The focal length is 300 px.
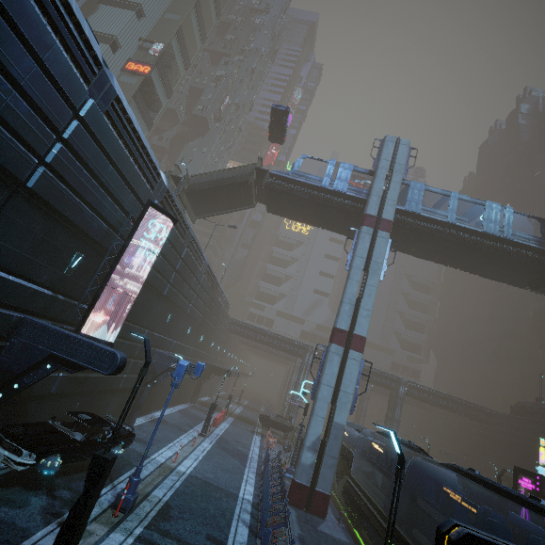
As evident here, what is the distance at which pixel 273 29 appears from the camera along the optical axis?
211ft

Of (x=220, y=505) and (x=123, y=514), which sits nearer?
(x=123, y=514)

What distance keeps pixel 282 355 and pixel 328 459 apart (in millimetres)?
42764

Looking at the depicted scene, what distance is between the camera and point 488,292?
77959mm

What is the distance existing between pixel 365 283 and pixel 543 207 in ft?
241

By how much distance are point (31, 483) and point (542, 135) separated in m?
99.1

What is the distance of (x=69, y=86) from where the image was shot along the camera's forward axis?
844cm

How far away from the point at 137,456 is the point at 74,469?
4.02 m

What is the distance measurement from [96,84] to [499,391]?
263 feet

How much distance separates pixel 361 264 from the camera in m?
21.5

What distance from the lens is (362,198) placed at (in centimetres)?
2424

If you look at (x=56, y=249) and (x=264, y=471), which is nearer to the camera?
(x=56, y=249)

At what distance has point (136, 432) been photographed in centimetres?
1898

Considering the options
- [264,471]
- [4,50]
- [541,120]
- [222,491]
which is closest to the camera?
[4,50]

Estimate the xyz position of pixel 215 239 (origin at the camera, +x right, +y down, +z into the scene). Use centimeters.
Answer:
(-1496, -862, 7695)

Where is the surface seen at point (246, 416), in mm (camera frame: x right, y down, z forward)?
(-3770, 19954, 42456)

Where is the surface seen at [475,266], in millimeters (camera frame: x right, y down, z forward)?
(17483, -542, 26568)

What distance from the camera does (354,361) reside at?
1936cm

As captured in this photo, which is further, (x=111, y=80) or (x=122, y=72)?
(x=122, y=72)

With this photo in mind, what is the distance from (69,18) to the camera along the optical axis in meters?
8.29

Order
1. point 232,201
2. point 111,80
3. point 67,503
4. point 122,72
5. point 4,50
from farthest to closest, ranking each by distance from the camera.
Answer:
1. point 122,72
2. point 232,201
3. point 111,80
4. point 67,503
5. point 4,50

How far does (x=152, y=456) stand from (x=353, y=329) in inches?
540

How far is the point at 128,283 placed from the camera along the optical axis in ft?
50.4
